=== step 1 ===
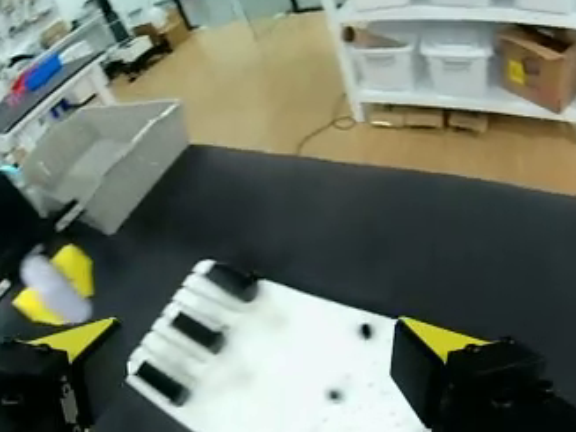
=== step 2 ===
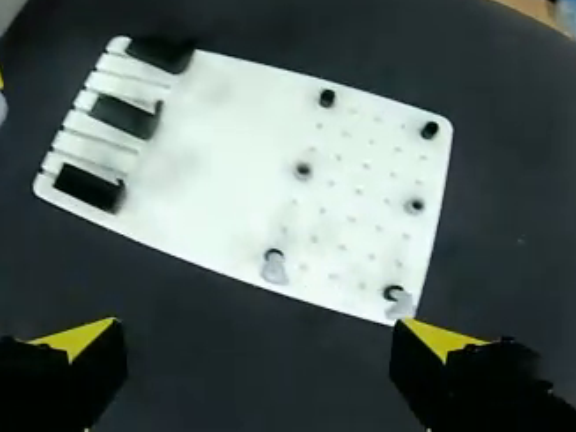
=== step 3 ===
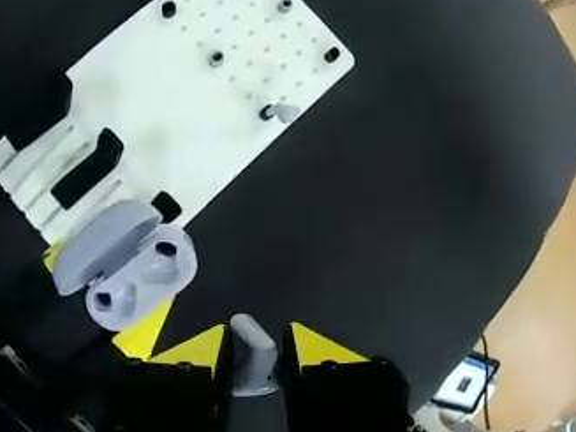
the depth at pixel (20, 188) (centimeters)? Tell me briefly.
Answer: About 23.9 centimetres.
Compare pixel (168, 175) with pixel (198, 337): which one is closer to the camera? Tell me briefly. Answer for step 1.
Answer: Going with pixel (198, 337).
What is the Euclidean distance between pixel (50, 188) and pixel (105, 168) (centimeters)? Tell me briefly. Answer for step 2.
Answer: I get 5.2 centimetres.
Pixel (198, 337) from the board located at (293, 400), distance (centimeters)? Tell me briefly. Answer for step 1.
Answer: ~10.0 centimetres
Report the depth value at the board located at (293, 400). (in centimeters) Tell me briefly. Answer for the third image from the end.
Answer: Around 27.1 centimetres.
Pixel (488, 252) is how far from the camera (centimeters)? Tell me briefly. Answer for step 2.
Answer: About 24.6 centimetres from the camera.
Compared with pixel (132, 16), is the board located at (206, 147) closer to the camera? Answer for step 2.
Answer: yes
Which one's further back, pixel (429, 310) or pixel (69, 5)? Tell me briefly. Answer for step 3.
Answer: It's pixel (429, 310).
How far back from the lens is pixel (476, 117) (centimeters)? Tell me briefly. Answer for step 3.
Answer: The camera is 36.2 centimetres from pixel (476, 117).
